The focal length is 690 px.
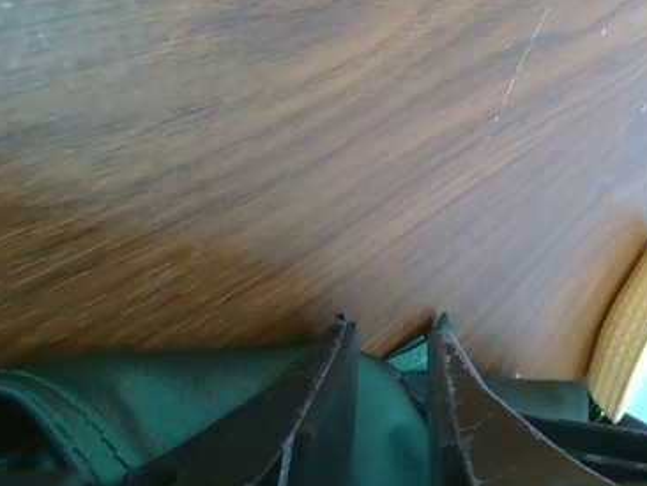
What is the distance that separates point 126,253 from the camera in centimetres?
9.9

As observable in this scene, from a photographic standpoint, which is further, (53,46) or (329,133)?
(329,133)

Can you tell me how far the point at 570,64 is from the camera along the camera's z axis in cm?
20.0

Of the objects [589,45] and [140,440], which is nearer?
[140,440]

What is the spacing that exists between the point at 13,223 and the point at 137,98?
0.067 ft

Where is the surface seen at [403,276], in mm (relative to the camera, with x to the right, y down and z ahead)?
(21, 8, 173)

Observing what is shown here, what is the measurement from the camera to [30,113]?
0.08 meters

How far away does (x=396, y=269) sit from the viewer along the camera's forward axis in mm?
168

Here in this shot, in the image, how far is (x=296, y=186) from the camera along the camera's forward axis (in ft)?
0.40

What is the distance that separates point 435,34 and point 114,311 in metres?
0.08

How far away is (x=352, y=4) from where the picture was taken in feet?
0.37

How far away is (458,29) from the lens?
5.55 inches

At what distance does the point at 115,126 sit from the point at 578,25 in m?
0.15

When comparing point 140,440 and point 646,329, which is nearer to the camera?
point 140,440

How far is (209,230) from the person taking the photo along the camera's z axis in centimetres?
11.0

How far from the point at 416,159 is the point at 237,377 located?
0.205ft

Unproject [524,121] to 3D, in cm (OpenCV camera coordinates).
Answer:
(5.7, -3.5, 19.1)

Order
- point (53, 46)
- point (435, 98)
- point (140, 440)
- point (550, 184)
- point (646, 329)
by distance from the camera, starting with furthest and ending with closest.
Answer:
point (646, 329) → point (550, 184) → point (435, 98) → point (140, 440) → point (53, 46)

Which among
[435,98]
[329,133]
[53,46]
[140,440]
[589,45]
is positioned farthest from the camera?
[589,45]

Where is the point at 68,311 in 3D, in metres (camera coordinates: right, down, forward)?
(-0.033, 0.009, 0.096)

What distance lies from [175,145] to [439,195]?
8.5 cm

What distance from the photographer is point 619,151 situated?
297mm
